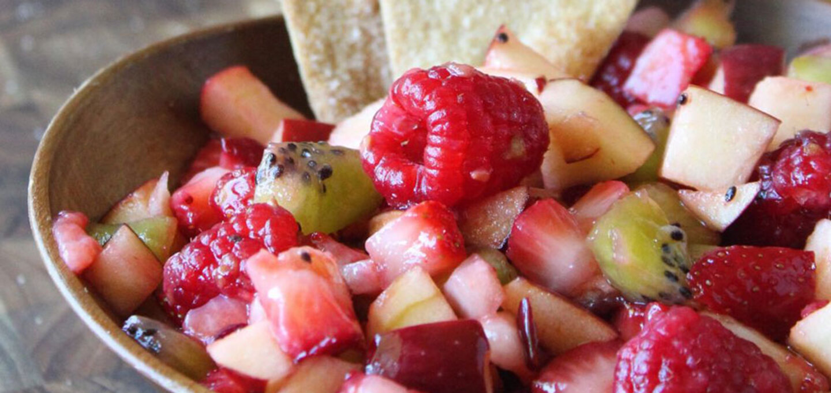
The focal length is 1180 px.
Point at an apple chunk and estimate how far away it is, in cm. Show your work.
Location: (715, 141)
Edges: (661, 166), (770, 115)
Size in pixels = √((770 - 661)² + (166 - 115)²) = 120 px
Actual size ≈ 1.6 cm
Depth = focal length × actual size / size in pixels = 1180 × 1.6 / 120 = 15.7 cm
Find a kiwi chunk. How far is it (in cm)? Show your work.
Location: (642, 251)
Edges: (611, 205), (676, 302)
Size in pixels = √((676 - 611)² + (302 - 205)²) = 117 px
Actual size ≈ 1.4 cm
Depth = focal length × actual size / size in pixels = 1180 × 1.4 / 117 = 14.1 cm
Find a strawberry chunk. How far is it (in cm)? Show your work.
Location: (755, 285)
Edges: (689, 276), (813, 294)
Size in pixels = √((813 - 689)² + (294 - 276)²) = 125 px
Actual size ≈ 1.5 cm
Depth = focal length × actual size / size in pixels = 1180 × 1.5 / 125 = 14.2 cm
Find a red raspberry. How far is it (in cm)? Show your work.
Location: (453, 136)
Edges: (360, 153), (543, 120)
Size in pixels = √((543 - 360)² + (153 - 120)²) = 186 px
Actual size ≈ 2.2 cm
Depth = focal length × actual size / size in pixels = 1180 × 2.2 / 186 = 14.0 cm
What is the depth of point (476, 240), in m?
0.14
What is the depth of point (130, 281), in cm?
14.5
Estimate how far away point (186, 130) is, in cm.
18.9
